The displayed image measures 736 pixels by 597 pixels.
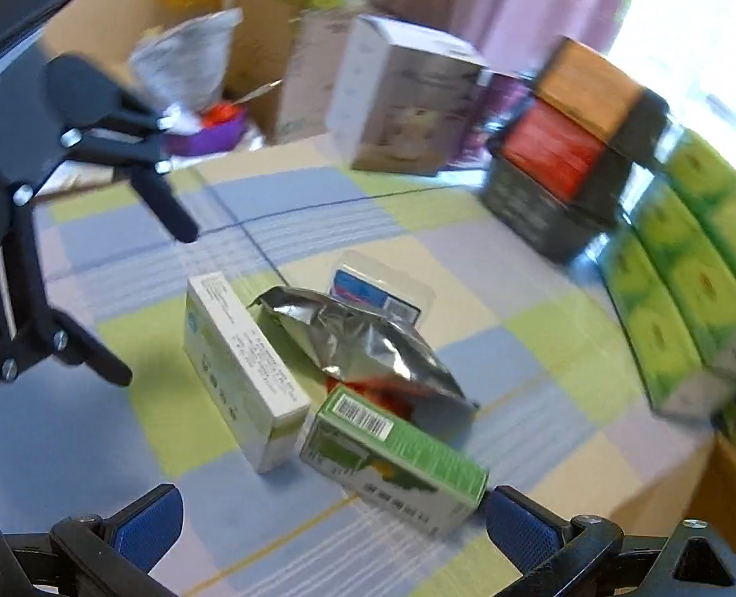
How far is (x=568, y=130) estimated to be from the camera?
0.526 meters

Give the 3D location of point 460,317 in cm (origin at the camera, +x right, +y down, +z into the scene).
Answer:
(9.2, 1.8, 47.5)

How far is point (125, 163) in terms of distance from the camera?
199 millimetres

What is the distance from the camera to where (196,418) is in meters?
0.314

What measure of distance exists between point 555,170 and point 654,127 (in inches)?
5.52

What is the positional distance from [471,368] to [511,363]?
0.161ft

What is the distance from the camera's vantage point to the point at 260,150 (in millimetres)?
596

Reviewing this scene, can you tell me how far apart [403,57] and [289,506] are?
48.4 cm

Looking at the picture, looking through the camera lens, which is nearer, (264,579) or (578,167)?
(264,579)

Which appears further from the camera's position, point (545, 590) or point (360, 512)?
point (360, 512)

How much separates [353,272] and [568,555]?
1.068 ft

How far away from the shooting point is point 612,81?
1.557 ft

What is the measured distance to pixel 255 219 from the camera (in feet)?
1.617

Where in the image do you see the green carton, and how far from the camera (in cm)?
(394, 450), 28.2 cm

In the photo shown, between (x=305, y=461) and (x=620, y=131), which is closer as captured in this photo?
(x=305, y=461)

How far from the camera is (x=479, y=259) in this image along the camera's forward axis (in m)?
0.560

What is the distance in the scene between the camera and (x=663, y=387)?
0.458m

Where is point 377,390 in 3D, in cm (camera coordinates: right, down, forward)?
(0.7, 6.7, 35.5)
